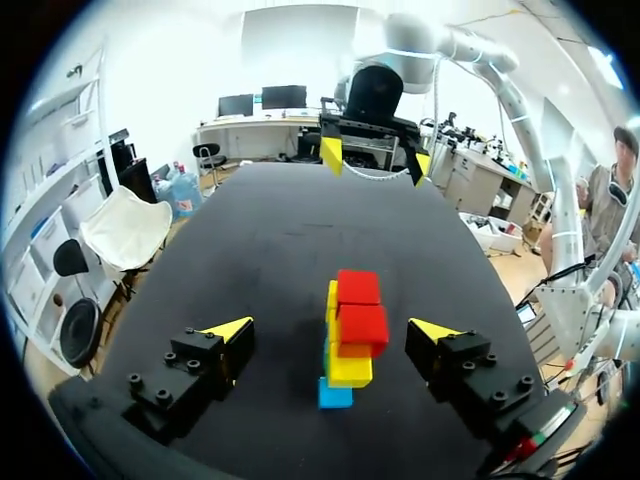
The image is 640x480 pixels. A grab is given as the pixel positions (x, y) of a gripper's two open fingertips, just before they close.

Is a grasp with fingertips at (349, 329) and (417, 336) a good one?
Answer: No

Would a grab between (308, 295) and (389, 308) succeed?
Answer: Yes

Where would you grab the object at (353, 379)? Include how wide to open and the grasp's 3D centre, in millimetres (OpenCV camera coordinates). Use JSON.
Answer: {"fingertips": [[317, 321], [387, 327]], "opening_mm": 59, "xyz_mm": [19, 66, 162]}

